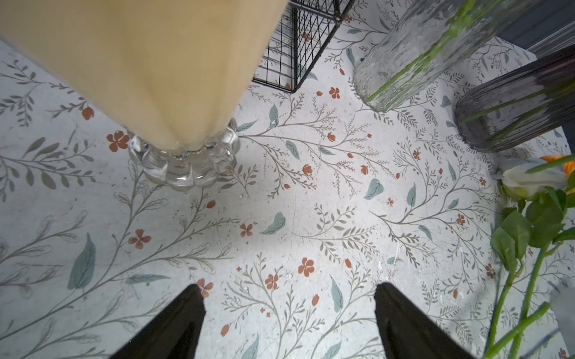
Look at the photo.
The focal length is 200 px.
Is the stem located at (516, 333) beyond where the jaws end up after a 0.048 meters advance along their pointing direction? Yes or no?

Yes.

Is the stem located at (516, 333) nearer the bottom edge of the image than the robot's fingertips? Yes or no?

Yes.

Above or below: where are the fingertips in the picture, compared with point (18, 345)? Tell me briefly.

The fingertips appear above point (18, 345) in the picture.

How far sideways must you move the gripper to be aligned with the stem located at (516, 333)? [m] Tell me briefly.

0.269 meters to the right, roughly.

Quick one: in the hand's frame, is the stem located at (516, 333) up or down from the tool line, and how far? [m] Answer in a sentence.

Shift 0.169 meters down to line up.

